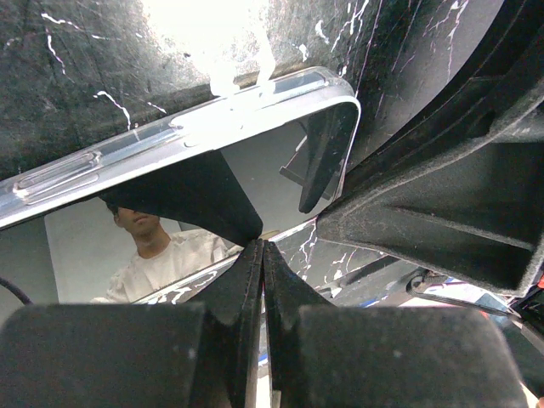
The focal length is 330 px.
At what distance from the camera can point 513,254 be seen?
11.8 cm

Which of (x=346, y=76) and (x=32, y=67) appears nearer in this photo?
(x=32, y=67)

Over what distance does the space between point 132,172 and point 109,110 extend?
19mm

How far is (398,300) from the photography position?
1.274ft

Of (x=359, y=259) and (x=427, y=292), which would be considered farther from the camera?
(x=427, y=292)

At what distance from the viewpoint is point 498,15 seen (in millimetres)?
113

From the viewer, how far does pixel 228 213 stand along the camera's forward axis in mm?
128

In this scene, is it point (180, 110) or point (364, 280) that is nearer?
point (180, 110)

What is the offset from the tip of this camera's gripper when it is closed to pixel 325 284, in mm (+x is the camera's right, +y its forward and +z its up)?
(50, 115, -43)

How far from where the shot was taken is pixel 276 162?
0.400 ft

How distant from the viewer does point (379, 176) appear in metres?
0.129

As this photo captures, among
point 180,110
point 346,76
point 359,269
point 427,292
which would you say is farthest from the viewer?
point 427,292

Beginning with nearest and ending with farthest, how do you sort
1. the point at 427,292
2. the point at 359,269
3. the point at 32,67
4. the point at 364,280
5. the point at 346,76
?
the point at 32,67, the point at 346,76, the point at 359,269, the point at 364,280, the point at 427,292

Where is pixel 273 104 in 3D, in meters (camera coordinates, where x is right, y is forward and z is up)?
(0.002, 0.101, 0.031)

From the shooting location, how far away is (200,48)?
90 mm

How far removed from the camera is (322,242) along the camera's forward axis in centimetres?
20.1

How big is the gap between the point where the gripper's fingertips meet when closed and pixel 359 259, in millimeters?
125

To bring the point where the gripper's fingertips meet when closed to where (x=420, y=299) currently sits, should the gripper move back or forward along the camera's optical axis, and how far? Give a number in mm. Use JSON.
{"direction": "forward", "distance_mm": 256}

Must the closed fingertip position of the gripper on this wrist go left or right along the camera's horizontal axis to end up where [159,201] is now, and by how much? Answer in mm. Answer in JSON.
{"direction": "left", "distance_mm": 33}

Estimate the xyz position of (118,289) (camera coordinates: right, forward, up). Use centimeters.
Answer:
(-5.9, 13.2, -3.3)

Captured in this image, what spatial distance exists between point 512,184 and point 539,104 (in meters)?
0.033

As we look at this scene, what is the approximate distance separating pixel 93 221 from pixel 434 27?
0.141 meters

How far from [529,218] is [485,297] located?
0.317 metres

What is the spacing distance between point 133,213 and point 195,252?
3.7 centimetres

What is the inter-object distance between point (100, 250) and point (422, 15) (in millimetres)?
141

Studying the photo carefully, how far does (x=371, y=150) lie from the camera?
0.161 metres

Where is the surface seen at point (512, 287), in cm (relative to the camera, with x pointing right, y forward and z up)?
(8.8, 11.7, -2.9)
